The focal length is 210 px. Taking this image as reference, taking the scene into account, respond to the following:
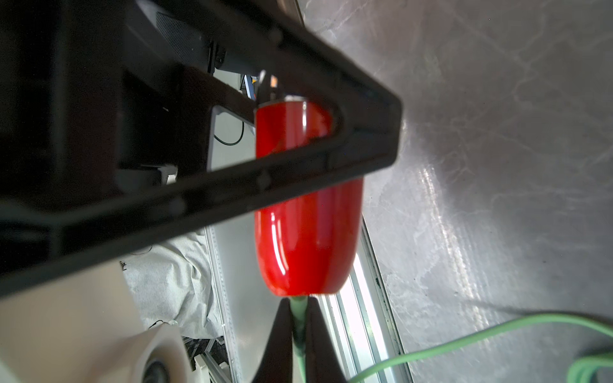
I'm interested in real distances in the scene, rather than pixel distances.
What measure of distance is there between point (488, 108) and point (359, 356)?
0.225m

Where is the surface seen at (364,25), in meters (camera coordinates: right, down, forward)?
(0.051, -0.119, 0.169)

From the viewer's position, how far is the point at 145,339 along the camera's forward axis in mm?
78

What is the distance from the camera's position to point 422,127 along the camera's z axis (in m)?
0.144

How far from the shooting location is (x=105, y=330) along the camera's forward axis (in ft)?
0.240

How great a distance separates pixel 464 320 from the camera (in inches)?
5.43

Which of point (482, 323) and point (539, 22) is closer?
point (539, 22)

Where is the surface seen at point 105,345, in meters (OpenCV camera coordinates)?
(-0.065, 0.049, 0.072)

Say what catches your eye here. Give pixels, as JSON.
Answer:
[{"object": "green cable", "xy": [463, 341]}]

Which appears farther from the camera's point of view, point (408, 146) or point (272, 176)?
point (408, 146)

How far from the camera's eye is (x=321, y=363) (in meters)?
0.061

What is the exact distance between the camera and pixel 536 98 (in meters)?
0.103

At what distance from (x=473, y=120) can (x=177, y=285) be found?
0.943 m

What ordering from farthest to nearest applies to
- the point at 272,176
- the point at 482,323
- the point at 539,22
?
the point at 482,323 → the point at 539,22 → the point at 272,176

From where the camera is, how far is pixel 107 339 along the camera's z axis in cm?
7.3

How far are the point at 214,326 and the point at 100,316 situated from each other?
875 mm

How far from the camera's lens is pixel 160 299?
31.16 inches

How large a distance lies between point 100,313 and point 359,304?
19.5 centimetres
